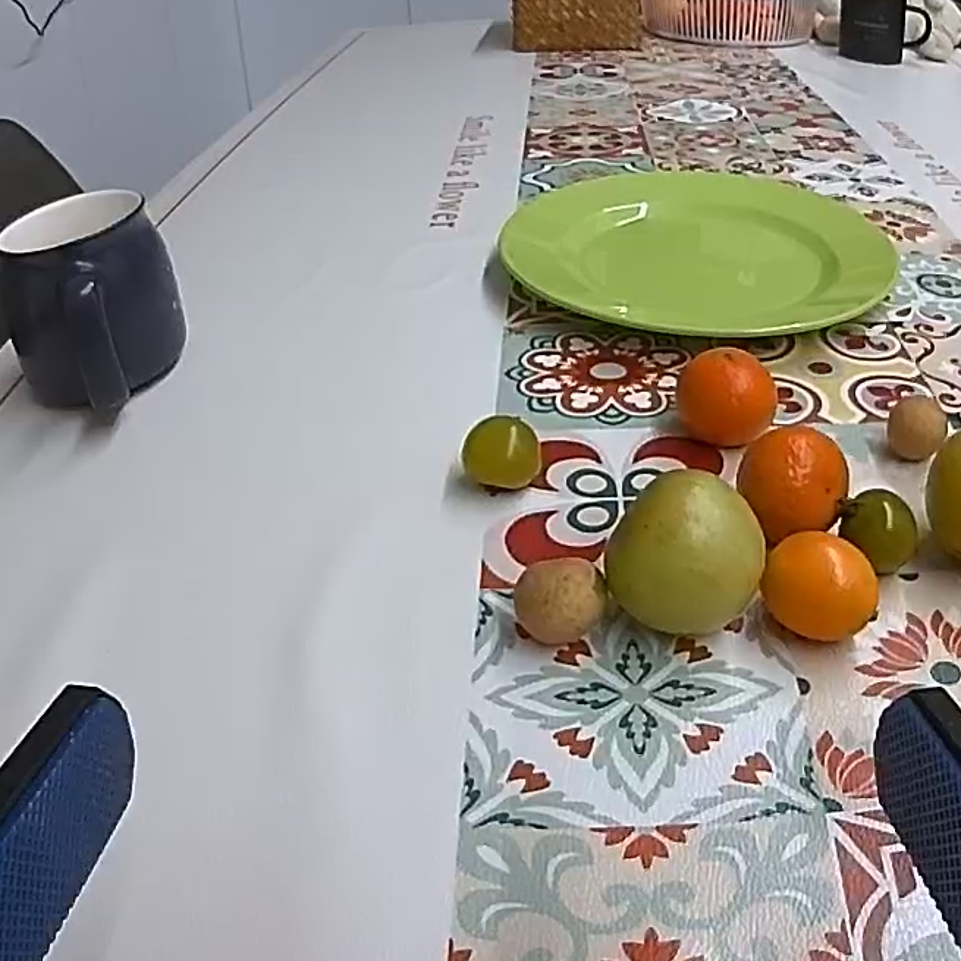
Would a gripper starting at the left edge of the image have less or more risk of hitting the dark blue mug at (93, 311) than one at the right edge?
more
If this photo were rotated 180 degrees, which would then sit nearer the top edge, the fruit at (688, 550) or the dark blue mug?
the fruit
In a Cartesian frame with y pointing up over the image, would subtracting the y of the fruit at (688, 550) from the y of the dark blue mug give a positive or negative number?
positive
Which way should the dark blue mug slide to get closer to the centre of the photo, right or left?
right
